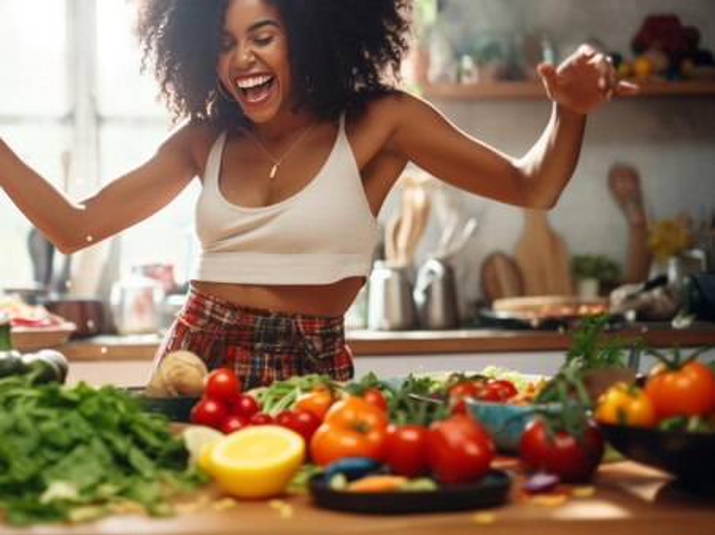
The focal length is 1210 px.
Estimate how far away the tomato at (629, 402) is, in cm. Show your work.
Endpoints: (594, 413), (655, 413)
Physical size ≈ 6.8 cm
Size in pixels = 655 - 594 = 61 px
Depth = focal length · physical size / size in pixels = 1210 · 6.8 / 61 = 134.9 cm
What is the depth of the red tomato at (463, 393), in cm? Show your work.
Endpoints: (470, 380), (452, 413)
Physical size ≈ 5.1 cm
Size in pixels = √((470 - 452)² + (413 - 380)²) = 38 px
Depth = focal length · physical size / size in pixels = 1210 · 5.1 / 38 = 162.4 cm
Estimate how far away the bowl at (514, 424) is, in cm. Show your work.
Endpoints: (465, 402), (560, 408)
Physical size ≈ 11.8 cm
Size in pixels = √((560 - 465)² + (408 - 402)²) = 95 px
Depth = focal length · physical size / size in pixels = 1210 · 11.8 / 95 = 150.3 cm
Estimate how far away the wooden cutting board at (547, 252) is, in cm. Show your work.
Endpoints: (534, 210), (547, 295)
Physical size ≈ 31.0 cm
Size in pixels = √((547 - 534)² + (295 - 210)²) = 86 px
Depth = focal length · physical size / size in pixels = 1210 · 31.0 / 86 = 436.2 cm
